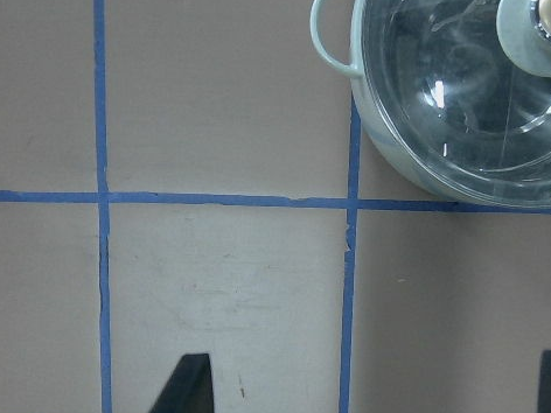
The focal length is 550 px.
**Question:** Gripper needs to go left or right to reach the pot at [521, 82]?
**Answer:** Right.

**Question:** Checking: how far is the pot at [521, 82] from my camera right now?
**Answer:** 44 centimetres.

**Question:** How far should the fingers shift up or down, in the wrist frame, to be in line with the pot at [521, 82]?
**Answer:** 10 centimetres up.

